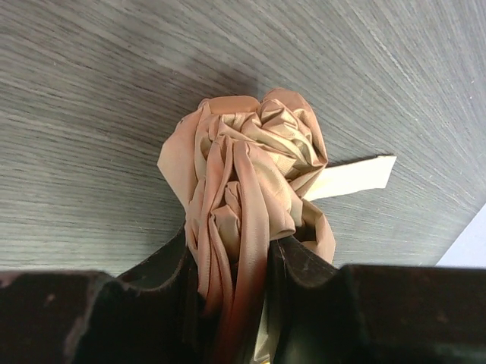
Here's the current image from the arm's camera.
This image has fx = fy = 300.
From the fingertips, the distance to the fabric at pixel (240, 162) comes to 0.058 meters.
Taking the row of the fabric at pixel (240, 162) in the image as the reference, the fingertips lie below it.
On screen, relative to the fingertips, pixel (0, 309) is lower.
